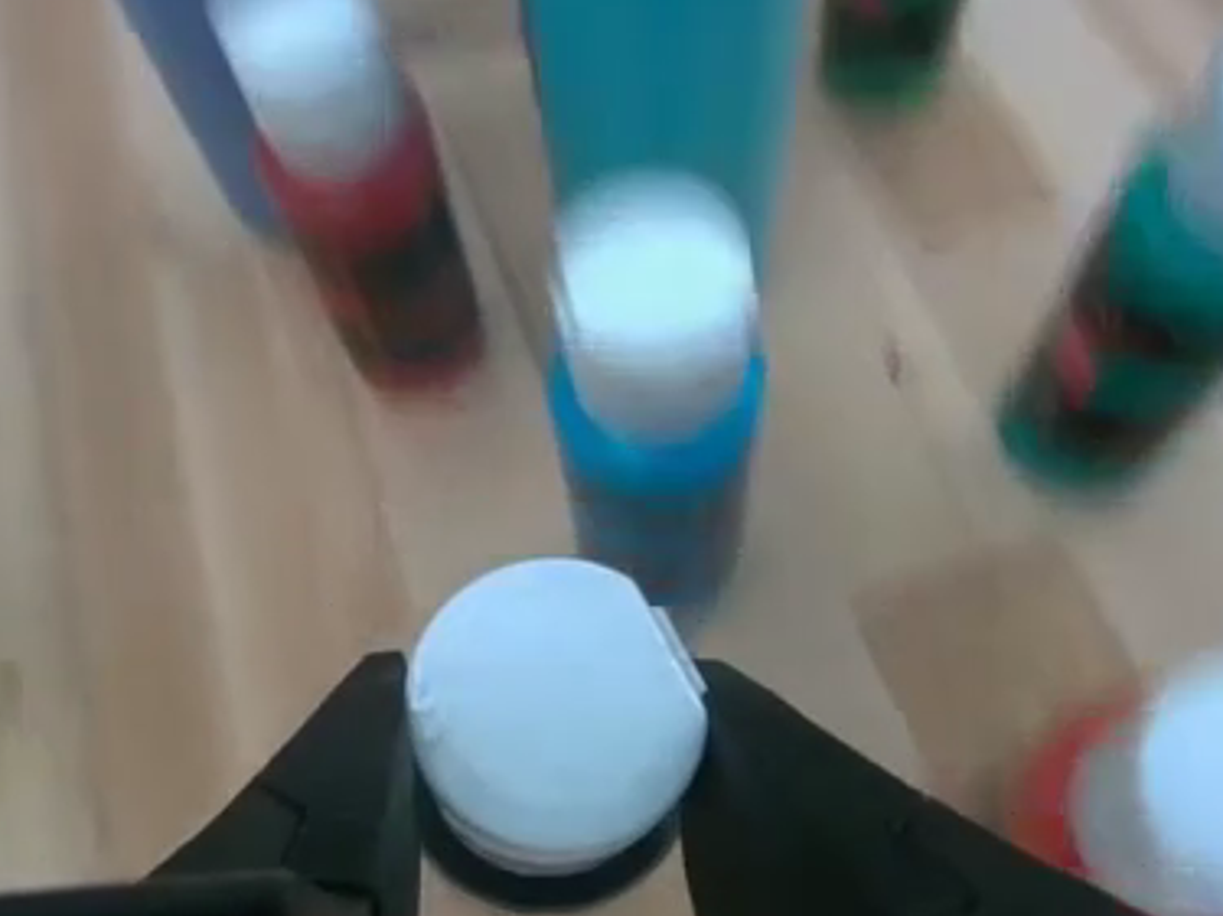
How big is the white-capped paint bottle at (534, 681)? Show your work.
Physical span ≈ 2.7 cm
Endpoints: (473, 580), (631, 843)
Span in pixels = √((631 − 473)² + (843 − 580)²) = 307 px
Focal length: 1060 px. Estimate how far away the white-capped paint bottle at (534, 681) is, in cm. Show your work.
Distance = focal length × physical span ÷ span in pixels = 1060 × 2.7 ÷ 307 = 9.3 cm
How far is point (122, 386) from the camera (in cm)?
27.1
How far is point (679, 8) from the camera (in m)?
0.170
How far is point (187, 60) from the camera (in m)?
0.224
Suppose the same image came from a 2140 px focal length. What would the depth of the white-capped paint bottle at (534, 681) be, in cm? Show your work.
Distance = focal length × physical span ÷ span in pixels = 2140 × 2.7 ÷ 307 = 18.8 cm
